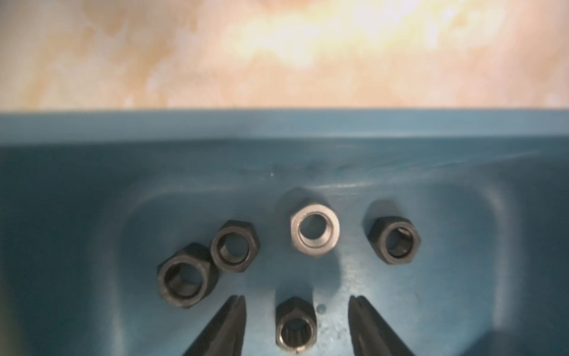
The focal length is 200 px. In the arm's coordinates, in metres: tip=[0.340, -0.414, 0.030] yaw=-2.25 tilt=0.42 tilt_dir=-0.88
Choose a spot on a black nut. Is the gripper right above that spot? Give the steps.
Black nut: at (295, 325)
Where the gripper would land: (289, 290)
Gap right in the image ≈ 0.002 m
Gap up in the image ≈ -0.017 m
Image right, in the arm's axes = (cos(yaw), sin(yaw)) = (cos(-2.25), sin(-2.25)) = (-0.628, -0.778)
Image up, in the arm's axes = (-sin(yaw), cos(yaw)) = (0.778, -0.628)
Move = gap right * image right + gap up * image up = 0.002 * (-0.628, -0.778) + (-0.017) * (0.778, -0.628) = (-0.014, 0.009) m
New position = tip + move = (0.340, -0.414) + (-0.014, 0.009) = (0.326, -0.405) m
Distance to move = sqrt((-0.014)^2 + 0.009^2) = 0.017 m
Lined up (within 0.02 m)? 0.017 < 0.02, so yes
